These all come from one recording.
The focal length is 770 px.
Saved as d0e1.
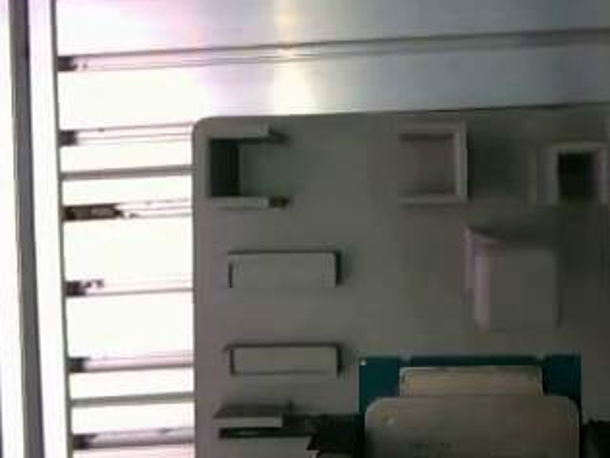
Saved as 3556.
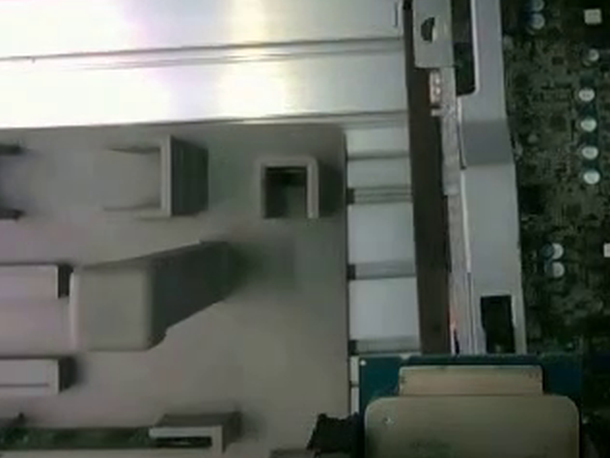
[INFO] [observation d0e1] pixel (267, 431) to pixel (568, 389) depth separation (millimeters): 241
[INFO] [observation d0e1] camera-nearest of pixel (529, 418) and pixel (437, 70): pixel (529, 418)
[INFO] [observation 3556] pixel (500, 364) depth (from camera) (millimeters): 152
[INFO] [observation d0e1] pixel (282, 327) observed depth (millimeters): 406
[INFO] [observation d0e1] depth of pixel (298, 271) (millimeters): 394
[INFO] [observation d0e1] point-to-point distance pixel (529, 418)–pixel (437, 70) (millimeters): 279
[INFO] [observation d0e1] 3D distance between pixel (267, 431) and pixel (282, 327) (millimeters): 51
